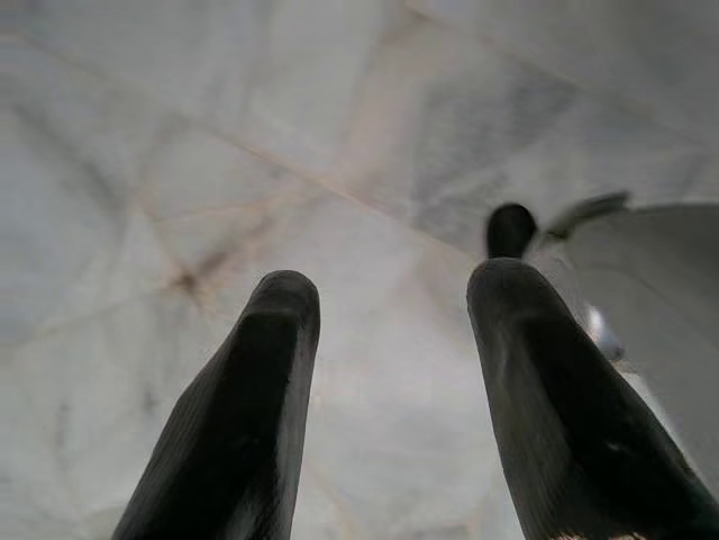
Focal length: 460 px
Along the camera's viewing axis, pixel column 358, row 181 is 635 mm out.
The z-distance from the camera to pixel column 8, row 138 is 800 mm.
Depth-wise, of pixel column 83, row 475 and pixel column 360, row 334, the nearer is pixel column 360, row 334.
Measured from the camera, pixel column 265, row 86 is 634 mm away.
Pixel column 14, row 82 appears at a camera distance of 816 mm.
The picture puts pixel column 400, row 75 at a depth of 607 mm.
